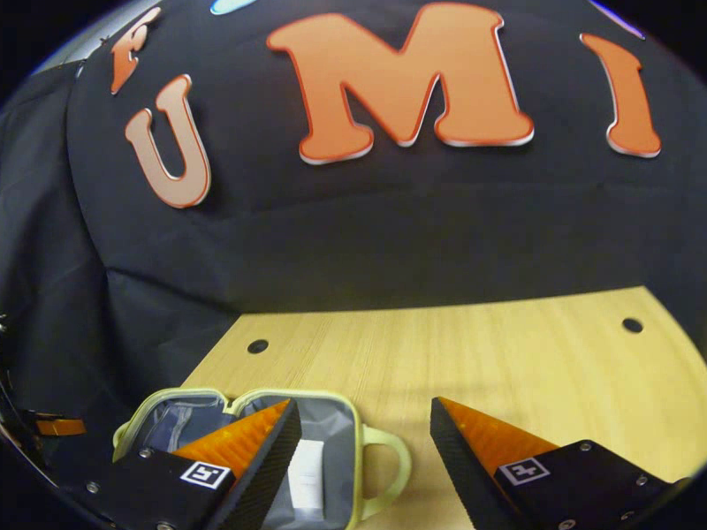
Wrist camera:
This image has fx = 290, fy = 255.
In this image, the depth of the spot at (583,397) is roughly 0.28 m.
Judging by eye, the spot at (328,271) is 0.56 m from the camera.
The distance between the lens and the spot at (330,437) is 0.33 m.
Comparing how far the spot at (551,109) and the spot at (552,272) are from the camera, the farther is the spot at (552,272).
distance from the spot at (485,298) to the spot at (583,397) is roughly 0.31 m
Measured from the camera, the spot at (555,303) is 0.50 m away.
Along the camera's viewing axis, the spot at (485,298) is 0.54 m out.
